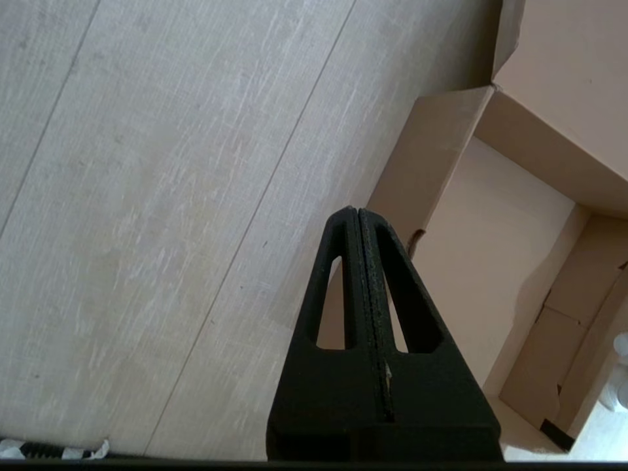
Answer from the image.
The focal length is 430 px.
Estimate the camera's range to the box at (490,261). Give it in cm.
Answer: 57.2
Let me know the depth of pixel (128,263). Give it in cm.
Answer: 44.0
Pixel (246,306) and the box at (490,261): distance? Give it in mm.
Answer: 329
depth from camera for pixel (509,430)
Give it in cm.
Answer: 52.8
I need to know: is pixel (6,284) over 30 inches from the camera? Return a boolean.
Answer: false
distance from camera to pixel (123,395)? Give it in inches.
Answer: 18.2
